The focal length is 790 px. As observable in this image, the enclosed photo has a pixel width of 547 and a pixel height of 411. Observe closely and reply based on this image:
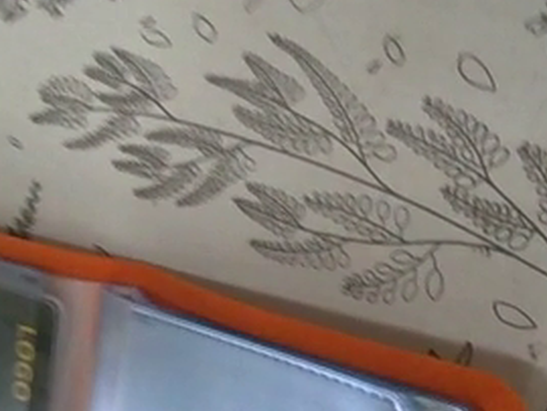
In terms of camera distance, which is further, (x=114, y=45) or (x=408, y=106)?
(x=114, y=45)

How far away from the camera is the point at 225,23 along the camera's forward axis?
5.49 inches

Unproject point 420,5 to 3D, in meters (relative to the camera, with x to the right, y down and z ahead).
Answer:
(0.022, -0.031, 0.125)

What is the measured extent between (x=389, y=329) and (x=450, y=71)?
42 mm

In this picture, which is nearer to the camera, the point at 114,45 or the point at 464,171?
the point at 464,171

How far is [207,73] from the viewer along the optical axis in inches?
5.56

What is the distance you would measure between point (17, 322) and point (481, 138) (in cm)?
9.1

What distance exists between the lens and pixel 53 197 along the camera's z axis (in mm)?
157

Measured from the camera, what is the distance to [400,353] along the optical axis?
0.12 m

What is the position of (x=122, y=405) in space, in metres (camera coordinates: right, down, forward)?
(-0.028, 0.037, 0.142)

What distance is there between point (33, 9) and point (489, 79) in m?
0.09

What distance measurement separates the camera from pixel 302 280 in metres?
0.14

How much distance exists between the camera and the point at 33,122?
0.16m

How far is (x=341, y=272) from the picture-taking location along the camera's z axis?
133 millimetres

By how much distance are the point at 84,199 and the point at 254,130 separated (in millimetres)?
39

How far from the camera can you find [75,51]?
6.02 inches

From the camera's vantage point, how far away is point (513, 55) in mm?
120

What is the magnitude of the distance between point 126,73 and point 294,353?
0.06m

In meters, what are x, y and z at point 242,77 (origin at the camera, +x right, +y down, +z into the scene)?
(-0.006, -0.022, 0.139)
